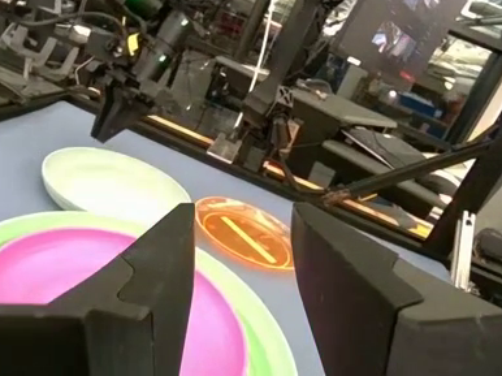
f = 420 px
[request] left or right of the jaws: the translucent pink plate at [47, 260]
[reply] Left
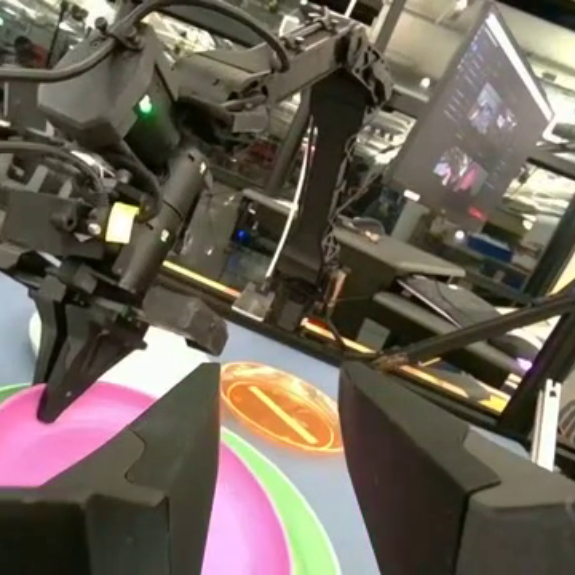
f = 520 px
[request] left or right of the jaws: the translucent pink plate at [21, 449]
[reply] Left
